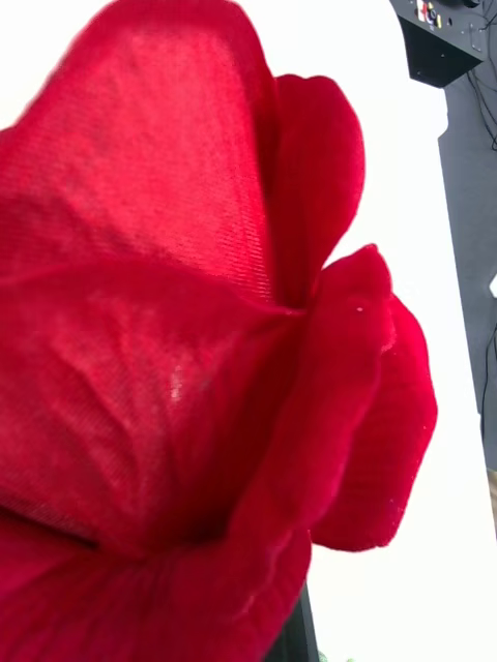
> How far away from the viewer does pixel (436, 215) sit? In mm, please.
163 mm
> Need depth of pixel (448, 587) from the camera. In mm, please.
173 mm
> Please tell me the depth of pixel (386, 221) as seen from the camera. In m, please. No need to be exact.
0.17 m
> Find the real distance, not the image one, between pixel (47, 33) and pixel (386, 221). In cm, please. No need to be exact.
19 cm
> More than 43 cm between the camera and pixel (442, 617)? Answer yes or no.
no
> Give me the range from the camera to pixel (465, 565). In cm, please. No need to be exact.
17 cm
